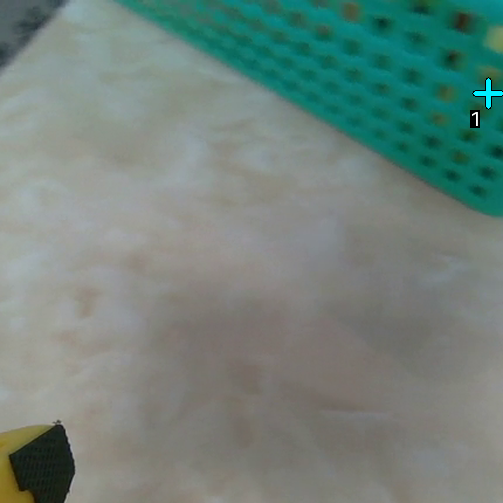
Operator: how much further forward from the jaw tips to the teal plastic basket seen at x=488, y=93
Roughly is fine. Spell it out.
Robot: Six centimetres
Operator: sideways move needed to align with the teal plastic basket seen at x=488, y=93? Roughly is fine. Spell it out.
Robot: Right: five centimetres
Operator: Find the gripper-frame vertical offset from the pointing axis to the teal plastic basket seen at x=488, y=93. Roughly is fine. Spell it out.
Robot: Up: six centimetres
